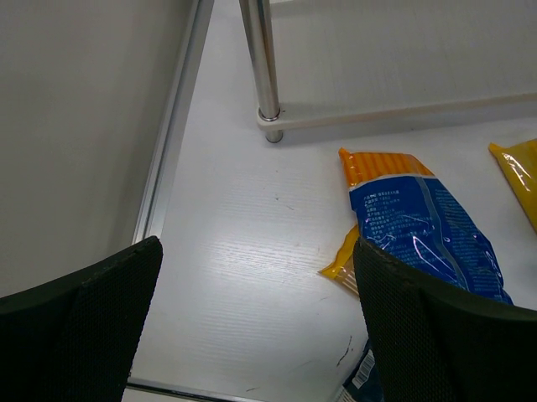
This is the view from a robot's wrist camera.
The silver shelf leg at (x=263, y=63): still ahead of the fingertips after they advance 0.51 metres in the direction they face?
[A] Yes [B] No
[B]
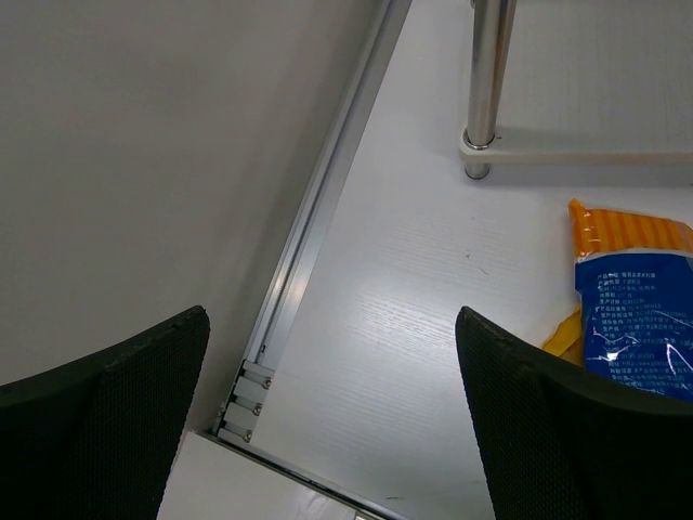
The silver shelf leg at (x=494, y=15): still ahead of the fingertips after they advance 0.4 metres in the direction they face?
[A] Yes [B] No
[B]
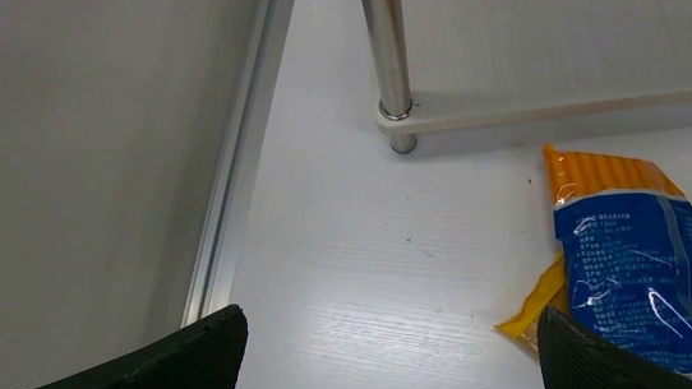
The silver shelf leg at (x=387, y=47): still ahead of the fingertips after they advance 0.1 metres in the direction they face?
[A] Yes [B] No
[A]
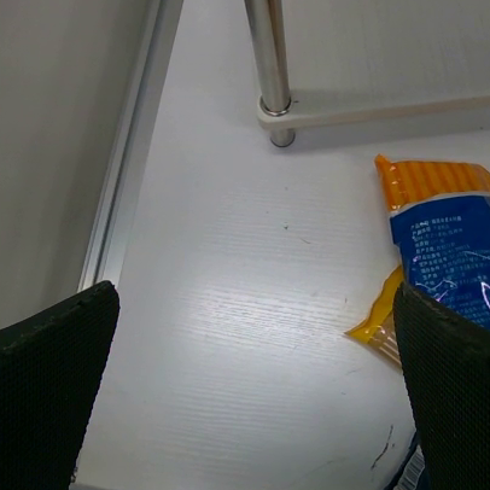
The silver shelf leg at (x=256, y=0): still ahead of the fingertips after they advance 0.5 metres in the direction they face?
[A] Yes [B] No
[B]
